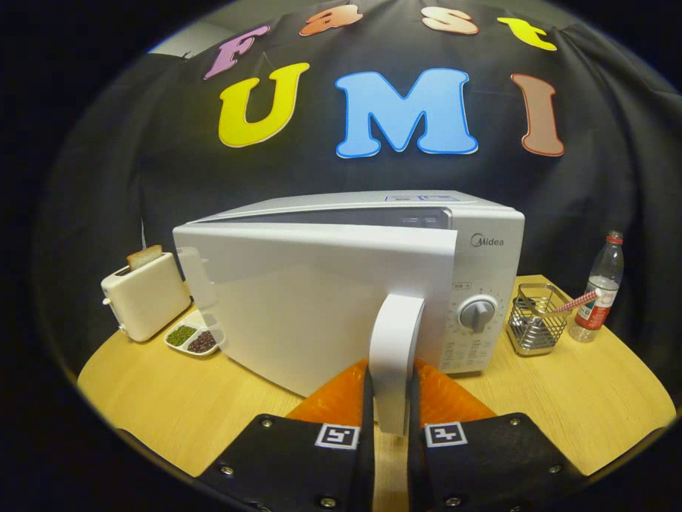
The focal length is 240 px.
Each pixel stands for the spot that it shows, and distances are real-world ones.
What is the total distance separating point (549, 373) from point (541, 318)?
9.5 cm

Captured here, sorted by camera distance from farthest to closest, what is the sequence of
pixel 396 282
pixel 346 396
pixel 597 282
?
pixel 597 282
pixel 396 282
pixel 346 396

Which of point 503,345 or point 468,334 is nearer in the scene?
point 468,334

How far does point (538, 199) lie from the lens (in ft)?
1.406

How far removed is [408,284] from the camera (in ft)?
0.386

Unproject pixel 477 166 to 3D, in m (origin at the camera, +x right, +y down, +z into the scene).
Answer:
(0.305, -0.249, 0.470)

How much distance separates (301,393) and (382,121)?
63.1cm

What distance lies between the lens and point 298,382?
0.221m

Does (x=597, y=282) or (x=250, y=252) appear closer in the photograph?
(x=250, y=252)

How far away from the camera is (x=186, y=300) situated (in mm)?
544

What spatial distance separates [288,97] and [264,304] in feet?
2.175

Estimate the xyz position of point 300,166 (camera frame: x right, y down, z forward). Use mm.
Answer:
(-115, -267, 598)

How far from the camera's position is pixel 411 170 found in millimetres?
530

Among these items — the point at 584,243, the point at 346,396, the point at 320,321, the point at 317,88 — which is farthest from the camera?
the point at 317,88

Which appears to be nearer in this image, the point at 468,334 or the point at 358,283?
the point at 358,283

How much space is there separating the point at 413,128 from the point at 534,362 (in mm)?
598

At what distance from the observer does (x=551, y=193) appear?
407 millimetres

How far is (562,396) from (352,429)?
1.007 feet

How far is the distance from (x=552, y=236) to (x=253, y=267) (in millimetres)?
645

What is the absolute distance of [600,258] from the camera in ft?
0.639

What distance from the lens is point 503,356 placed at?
10.37 inches

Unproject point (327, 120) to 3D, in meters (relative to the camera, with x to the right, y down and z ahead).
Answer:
(-0.055, -0.401, 0.542)

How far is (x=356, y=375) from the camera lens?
0.114 m
